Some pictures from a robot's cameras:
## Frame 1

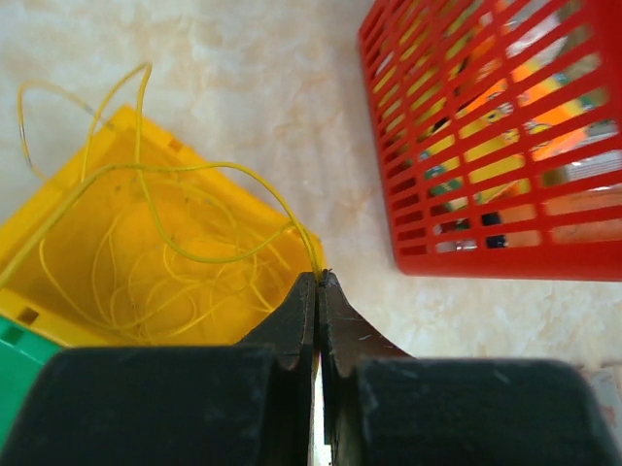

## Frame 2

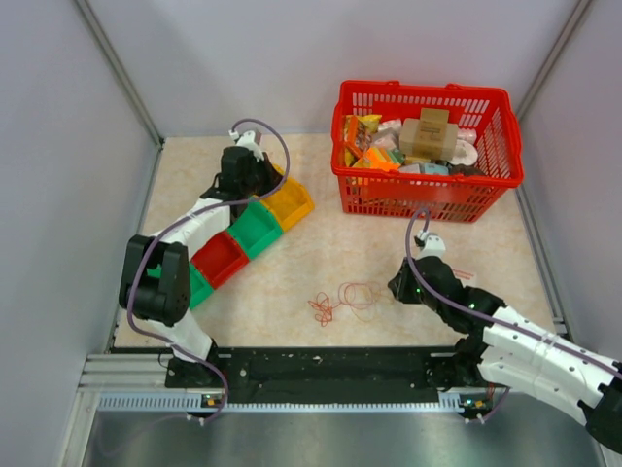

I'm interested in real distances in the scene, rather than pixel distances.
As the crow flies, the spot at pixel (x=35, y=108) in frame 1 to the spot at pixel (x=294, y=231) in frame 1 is 19.8 cm.
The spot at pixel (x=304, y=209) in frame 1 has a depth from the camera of 33.3 cm.
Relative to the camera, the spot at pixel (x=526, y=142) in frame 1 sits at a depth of 21.4 cm.
